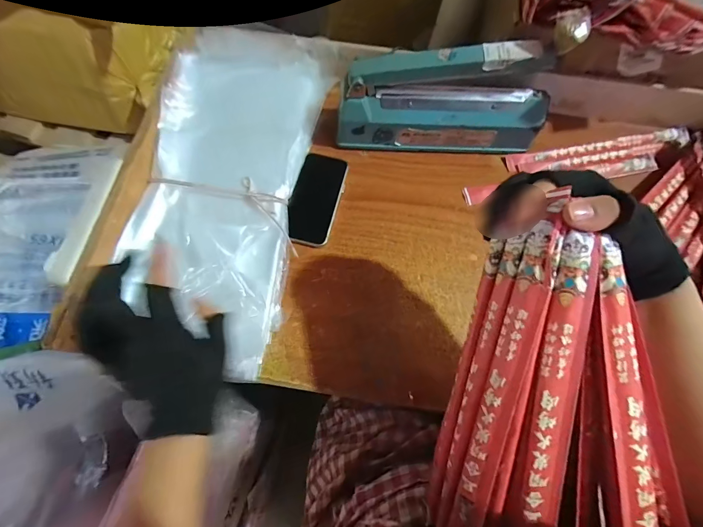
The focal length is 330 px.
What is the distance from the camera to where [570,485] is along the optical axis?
0.24 m

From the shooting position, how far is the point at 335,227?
493mm

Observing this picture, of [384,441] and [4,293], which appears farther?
[4,293]

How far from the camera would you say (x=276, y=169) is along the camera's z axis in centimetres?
48.7

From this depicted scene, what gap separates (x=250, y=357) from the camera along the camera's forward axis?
0.42 meters

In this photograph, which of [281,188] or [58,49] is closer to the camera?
[281,188]

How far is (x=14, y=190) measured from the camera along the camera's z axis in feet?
2.15

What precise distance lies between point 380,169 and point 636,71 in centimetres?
39.9

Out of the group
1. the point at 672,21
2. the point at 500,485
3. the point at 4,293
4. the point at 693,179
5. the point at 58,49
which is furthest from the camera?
the point at 58,49

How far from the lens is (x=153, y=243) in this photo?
0.45 m

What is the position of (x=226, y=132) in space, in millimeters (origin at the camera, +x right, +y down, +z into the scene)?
(-193, -203, 512)

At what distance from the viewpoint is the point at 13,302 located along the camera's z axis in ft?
1.92

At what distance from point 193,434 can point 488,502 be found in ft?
0.82

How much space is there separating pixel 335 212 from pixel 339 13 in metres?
0.61

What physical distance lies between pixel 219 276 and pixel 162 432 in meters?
0.19

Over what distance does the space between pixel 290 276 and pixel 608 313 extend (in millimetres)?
355

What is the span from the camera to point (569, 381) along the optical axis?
0.23 meters

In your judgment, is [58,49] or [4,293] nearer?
[4,293]

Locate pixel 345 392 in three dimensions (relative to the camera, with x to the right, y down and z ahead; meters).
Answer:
(-0.008, 0.170, 0.435)

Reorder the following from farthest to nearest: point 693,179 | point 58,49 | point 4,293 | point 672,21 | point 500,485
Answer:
1. point 58,49
2. point 4,293
3. point 693,179
4. point 672,21
5. point 500,485

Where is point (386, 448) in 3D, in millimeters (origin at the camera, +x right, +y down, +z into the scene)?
(44, 229, 409)

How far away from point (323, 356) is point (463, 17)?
0.65 metres

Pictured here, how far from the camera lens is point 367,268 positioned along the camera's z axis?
479 mm
